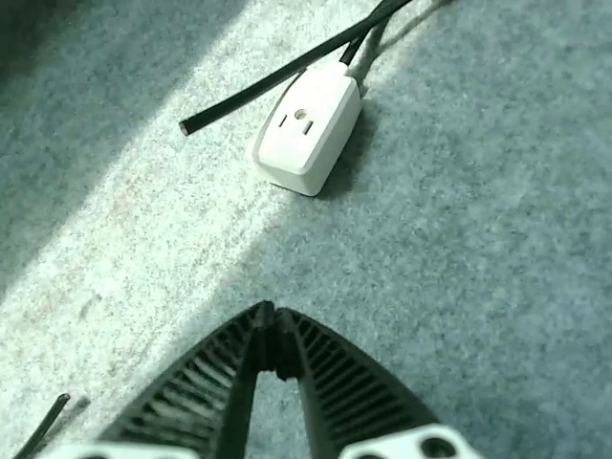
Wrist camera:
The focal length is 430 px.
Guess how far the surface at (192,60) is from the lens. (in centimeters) It's about 23.1 cm away.
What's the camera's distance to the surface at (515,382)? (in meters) Its depth is about 0.140 m.
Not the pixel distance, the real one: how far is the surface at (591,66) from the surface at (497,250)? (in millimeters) roughly 85 mm
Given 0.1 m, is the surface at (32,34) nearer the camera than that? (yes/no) no
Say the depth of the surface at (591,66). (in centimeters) Close to 17.0 cm.
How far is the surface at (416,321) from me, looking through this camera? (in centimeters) Depth: 15.5 cm.
